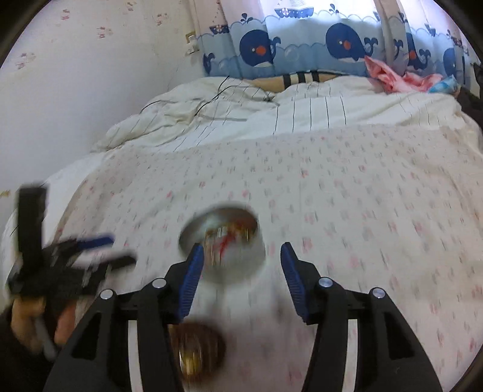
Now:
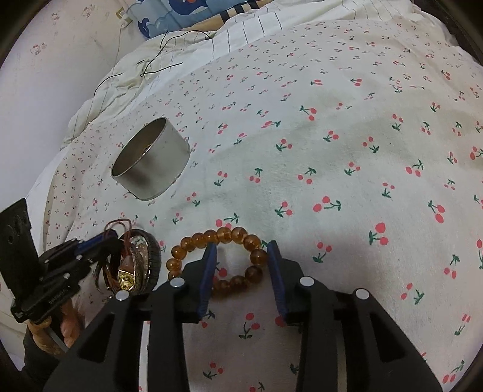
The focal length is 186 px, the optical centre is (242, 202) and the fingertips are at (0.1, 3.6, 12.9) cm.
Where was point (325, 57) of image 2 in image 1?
[394, 186]
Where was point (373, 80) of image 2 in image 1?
[430, 229]
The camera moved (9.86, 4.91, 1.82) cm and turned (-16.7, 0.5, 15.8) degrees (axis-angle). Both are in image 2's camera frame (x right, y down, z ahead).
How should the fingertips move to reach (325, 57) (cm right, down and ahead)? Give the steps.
Match in image 1: (394, 186)
Lens distortion: too large to triangulate
Estimated depth ~ 17.6 cm
Right of the camera ~ 11.3 cm
Down from the camera ~ -19.7 cm
From the fingertips = (right, down, depth) - fingertips = (11.3, -19.7, 17.6) - (0.1, 3.6, 12.9) = (11.2, -23.3, 4.7) cm
Between the fingers? no
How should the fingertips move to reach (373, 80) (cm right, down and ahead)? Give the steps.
Match in image 1: (430, 229)
Lens distortion: too large to triangulate
Estimated depth ~ 12.1 cm
Right of the camera ~ 13.2 cm
Down from the camera ~ -12.3 cm
From the fingertips = (right, down, depth) - fingertips = (13.2, -12.3, 12.1) - (0.1, 3.6, 12.9) = (13.1, -15.9, -0.8) cm
Between the fingers? no
